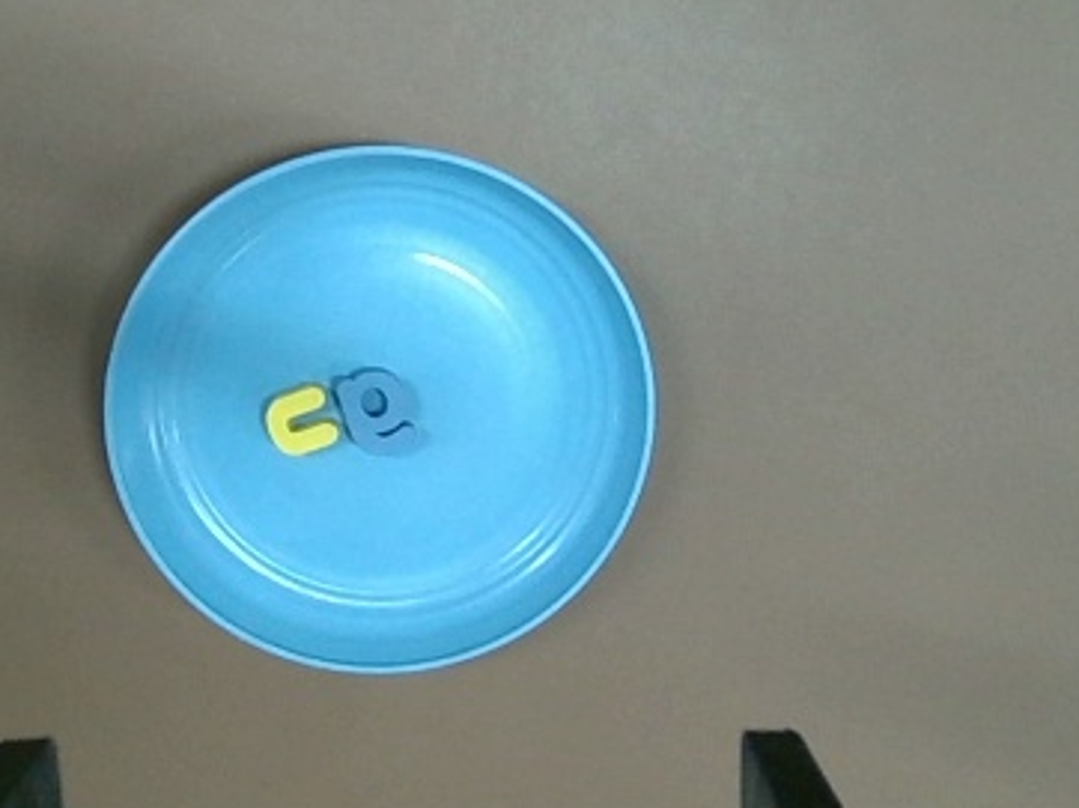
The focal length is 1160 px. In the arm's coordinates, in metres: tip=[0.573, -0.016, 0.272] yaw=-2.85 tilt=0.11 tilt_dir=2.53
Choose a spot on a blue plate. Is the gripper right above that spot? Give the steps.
Blue plate: pixel (505, 562)
Going straight down, the gripper lands at: (394, 346)
Offset right in the image ≈ 0.040 m
Offset up in the image ≈ -0.085 m
Image right, in the arm's axes = (cos(yaw), sin(yaw)) = (cos(-2.85), sin(-2.85)) = (-0.958, -0.287)
Image up, in the arm's axes = (-sin(yaw), cos(yaw)) = (0.287, -0.958)
Move = offset right × image right + offset up × image up = 0.040 × (-0.958, -0.287) + (-0.085) × (0.287, -0.958) = (-0.063, 0.070) m
New position = tip + move = (0.573, -0.016) + (-0.063, 0.070) = (0.510, 0.054) m
Length of the move = √((-0.063)² + 0.070²) = 0.094 m
Lined up (within 0.02 m)? 0.094 ≥ 0.02, so no
